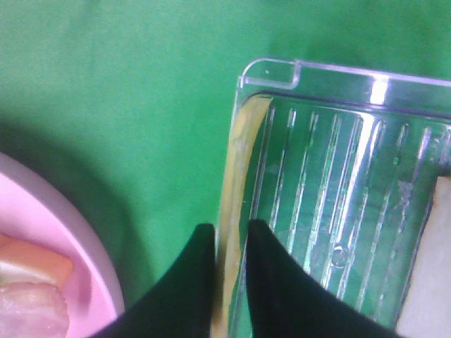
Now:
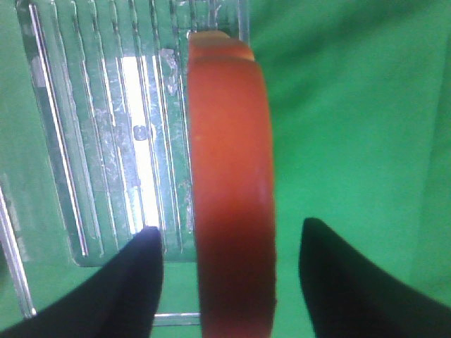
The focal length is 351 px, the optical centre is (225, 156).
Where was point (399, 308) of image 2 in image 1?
on the gripper
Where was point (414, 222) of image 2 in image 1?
out of view
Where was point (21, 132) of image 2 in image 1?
hidden
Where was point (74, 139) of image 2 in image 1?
hidden
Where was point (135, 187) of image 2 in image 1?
hidden
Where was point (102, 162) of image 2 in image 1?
hidden
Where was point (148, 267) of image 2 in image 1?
on the gripper
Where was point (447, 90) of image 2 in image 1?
out of view
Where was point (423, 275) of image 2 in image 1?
out of view
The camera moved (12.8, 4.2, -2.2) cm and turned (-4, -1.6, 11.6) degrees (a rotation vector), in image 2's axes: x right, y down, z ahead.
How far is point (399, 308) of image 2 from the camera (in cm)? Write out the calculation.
Match in image 1: it moves with the camera, so can't triangulate
Depth ≈ 6.8 cm
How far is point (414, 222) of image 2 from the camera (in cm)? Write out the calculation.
Match in image 1: out of view, so can't triangulate
Depth ≈ 23.4 cm
